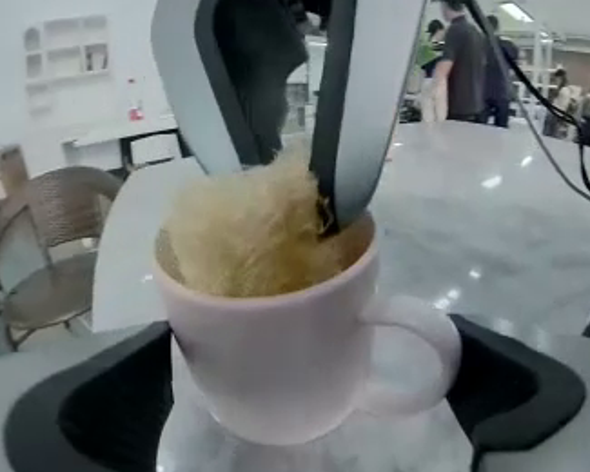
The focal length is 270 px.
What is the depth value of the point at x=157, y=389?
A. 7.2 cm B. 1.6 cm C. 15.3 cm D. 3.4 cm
A.
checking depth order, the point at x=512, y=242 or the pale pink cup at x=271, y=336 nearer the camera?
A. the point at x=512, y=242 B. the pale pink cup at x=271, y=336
B.
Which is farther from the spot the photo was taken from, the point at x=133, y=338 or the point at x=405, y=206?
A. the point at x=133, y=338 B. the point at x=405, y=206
B.
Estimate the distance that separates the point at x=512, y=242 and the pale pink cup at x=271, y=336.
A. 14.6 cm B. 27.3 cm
B.
